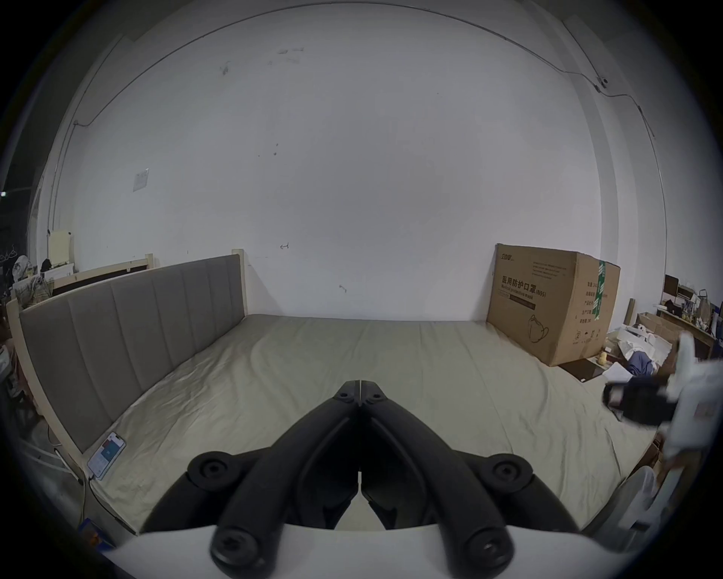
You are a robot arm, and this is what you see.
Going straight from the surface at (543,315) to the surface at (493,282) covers 18.8 inches.
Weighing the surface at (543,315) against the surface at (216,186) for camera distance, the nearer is the surface at (543,315).
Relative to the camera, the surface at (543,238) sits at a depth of 44.2 inches.
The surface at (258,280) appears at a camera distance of 45.9 inches.
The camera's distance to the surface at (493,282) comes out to 46.8 inches.
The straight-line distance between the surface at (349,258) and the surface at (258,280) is 21.6 inches.
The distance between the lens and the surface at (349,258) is 45.4 inches.
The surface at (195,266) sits 27.3 inches from the camera.
